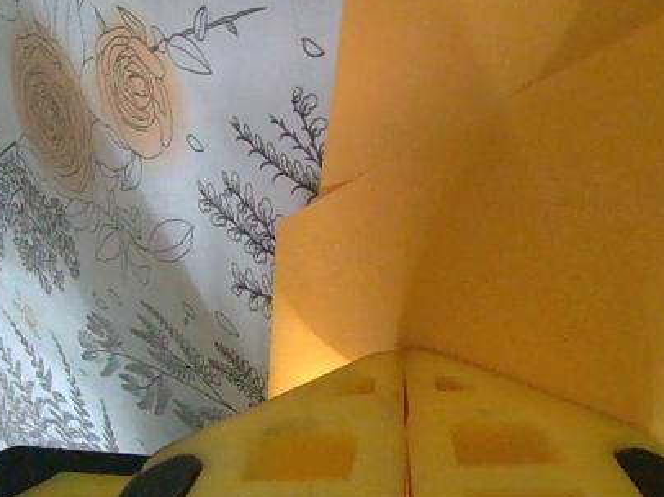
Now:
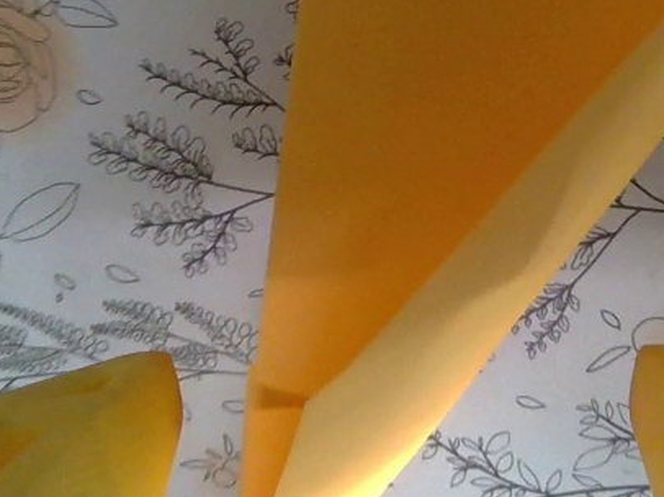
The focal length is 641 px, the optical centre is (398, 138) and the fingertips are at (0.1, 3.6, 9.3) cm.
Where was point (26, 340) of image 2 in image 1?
[169, 346]
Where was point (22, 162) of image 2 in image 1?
[155, 189]
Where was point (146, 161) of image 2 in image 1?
[239, 223]
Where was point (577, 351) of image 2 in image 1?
out of view
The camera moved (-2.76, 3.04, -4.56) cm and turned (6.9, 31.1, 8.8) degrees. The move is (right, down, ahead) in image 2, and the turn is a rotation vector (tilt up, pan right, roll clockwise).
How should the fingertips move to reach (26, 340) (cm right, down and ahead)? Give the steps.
Same point in image 1: (169, 346)
Lens distortion: small
Without the rotation = (169, 346) rotated by (-6.9, -31.1, -8.8) degrees = (-353, 653)
Disparity in x = -353 - 26 = -379 px
Pixels from centre = -353 - 398 = -751 px
Depth = (focal length * move right - pixels from centre * move ahead) / disparity = (641 * (-2.76) - (-751) * (-4.56)) / (-379) = (-1769.16 - 3424.56) / (-379) = -5193.72 / (-379) = 13.7 cm
Right of the camera ≈ -8.1 cm
Down from the camera ≈ 4.4 cm
From the fingertips = (right, down, depth) - fingertips = (-8.1, 4.4, 13.7) - (0.1, 3.6, 9.3) = (-8.2, 0.8, 4.4) cm
Between the fingers? no
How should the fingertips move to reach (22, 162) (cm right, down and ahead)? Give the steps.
Same point in image 1: (155, 189)
Lens distortion: small
Without the rotation = (155, 189) rotated by (-6.9, -31.1, -8.8) degrees = (-406, 411)
Disparity in x = -406 - 22 = -428 px
Pixels from centre = -406 - 398 = -804 px
Depth = (focal length * move right - pixels from centre * move ahead) / disparity = (641 * (-2.76) - (-804) * (-4.56)) / (-428) = (-1769.16 - 3666.24) / (-428) = -5435.4 / (-428) = 12.7 cm
Right of the camera ≈ -7.6 cm
Down from the camera ≈ 0.5 cm
From the fingertips = (right, down, depth) - fingertips = (-7.6, 0.5, 12.7) - (0.1, 3.6, 9.3) = (-7.7, -3.1, 3.4) cm
Between the fingers? no
